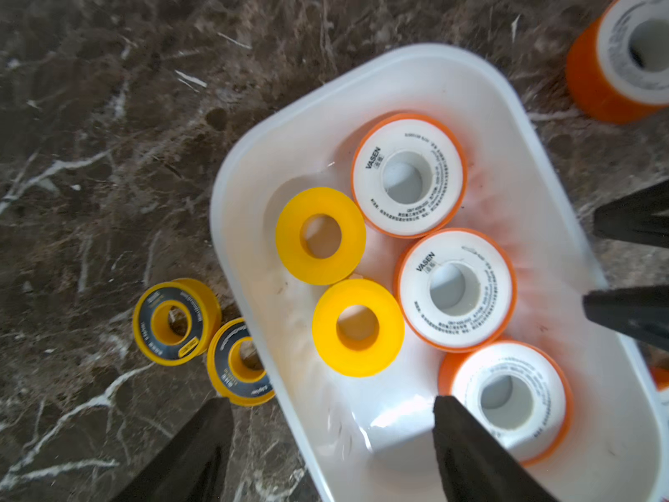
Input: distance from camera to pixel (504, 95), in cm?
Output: It's roughly 14cm from the lens.
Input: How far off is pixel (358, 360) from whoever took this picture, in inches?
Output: Somewhere near 7in.
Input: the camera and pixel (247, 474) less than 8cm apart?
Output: No
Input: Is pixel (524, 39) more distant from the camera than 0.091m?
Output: Yes
